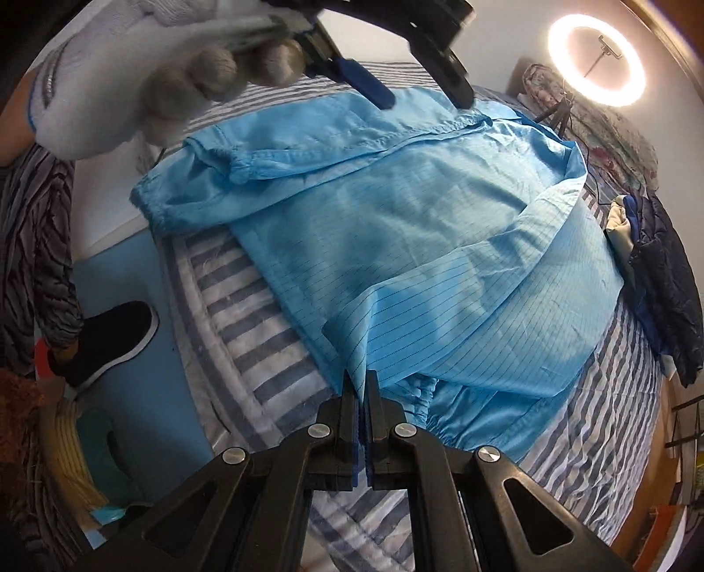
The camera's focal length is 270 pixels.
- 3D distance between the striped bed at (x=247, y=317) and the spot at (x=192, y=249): 7.1 centimeters
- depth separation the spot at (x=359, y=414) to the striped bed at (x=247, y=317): 6.5 centimeters
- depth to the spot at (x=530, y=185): 29.3 centimeters
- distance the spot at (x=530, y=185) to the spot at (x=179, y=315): 42.1 centimeters
